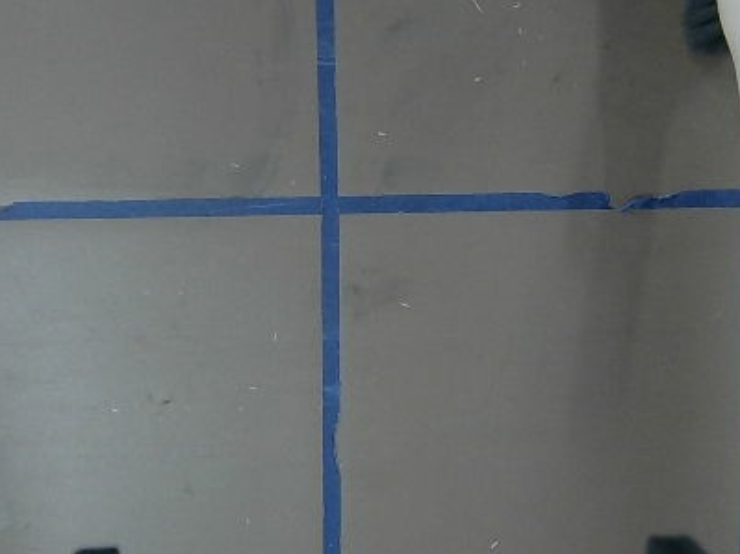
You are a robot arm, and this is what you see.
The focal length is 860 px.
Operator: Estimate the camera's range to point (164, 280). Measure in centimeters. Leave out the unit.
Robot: 47.0
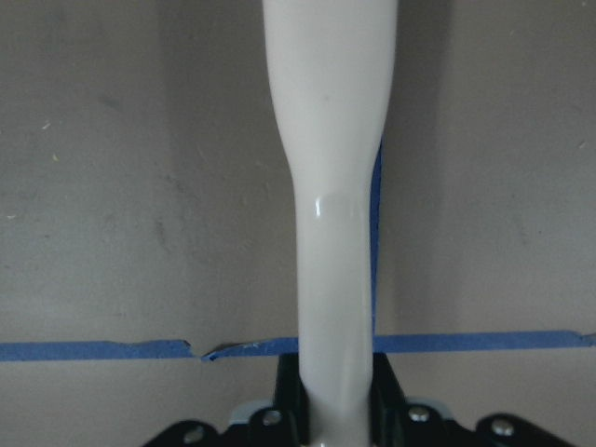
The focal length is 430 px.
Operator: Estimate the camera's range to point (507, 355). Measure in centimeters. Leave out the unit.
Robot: 21.4
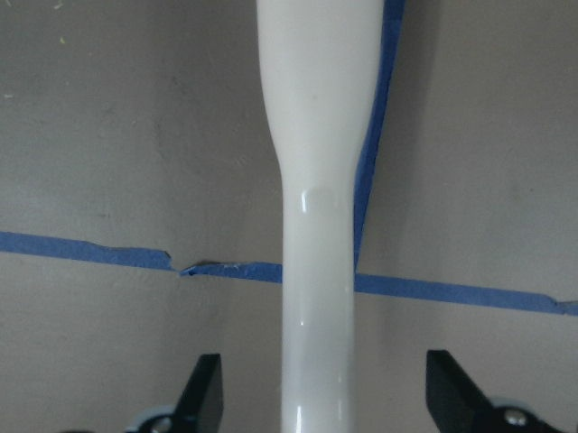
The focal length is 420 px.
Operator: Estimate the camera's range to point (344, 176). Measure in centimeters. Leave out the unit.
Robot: 13.2
